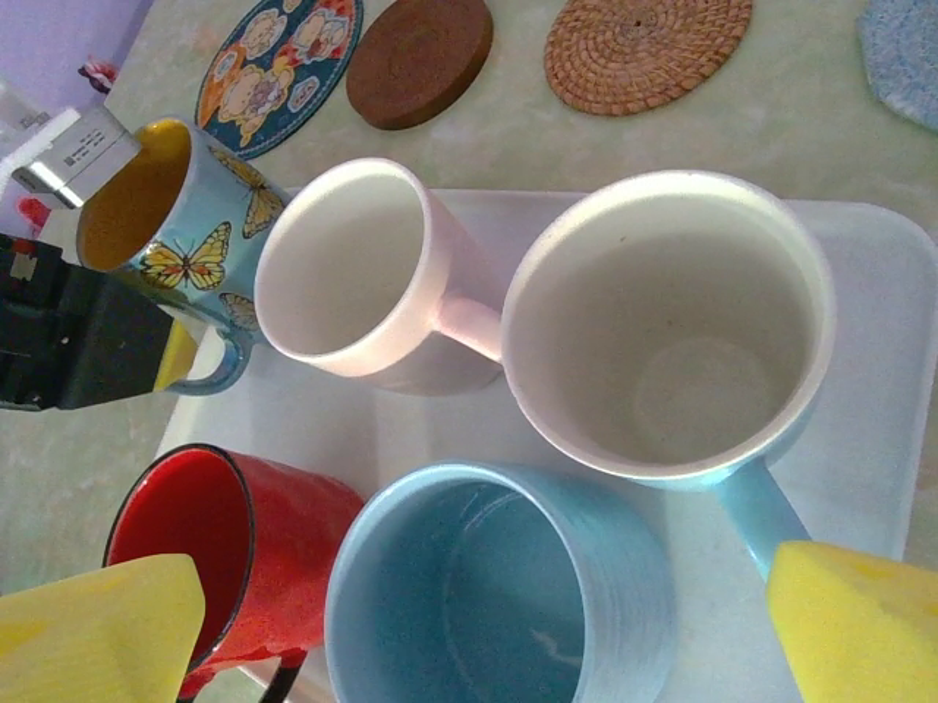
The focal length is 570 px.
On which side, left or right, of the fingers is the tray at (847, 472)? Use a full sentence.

From the hand's current position, the tray is to the right.

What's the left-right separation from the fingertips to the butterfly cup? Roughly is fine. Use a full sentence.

The off-center distance of the butterfly cup from the gripper centerline is 13cm to the left.

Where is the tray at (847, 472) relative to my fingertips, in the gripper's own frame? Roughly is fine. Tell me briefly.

Shift 13cm to the right, 5cm down and 9cm forward.

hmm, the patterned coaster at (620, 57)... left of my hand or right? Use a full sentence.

Horizontally, the patterned coaster at (620, 57) is offset from the gripper to the right.

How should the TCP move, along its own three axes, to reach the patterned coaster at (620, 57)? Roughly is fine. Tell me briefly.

Shift 8cm to the right, 9cm up and 27cm forward.

